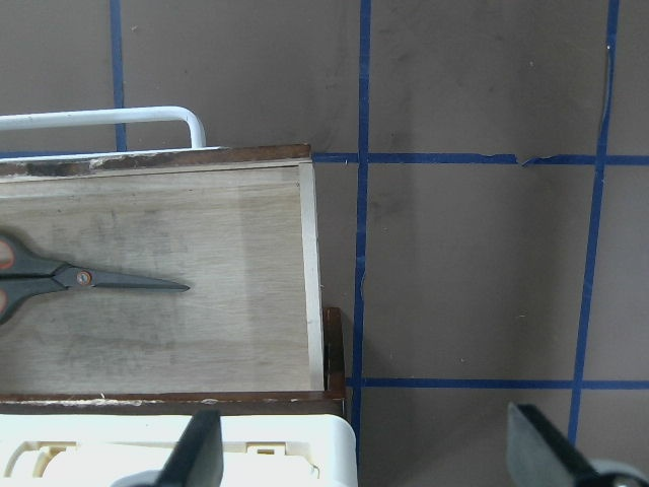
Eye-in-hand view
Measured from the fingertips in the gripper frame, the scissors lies 0.242 meters to the left, 0.015 meters up and 0.198 meters forward.
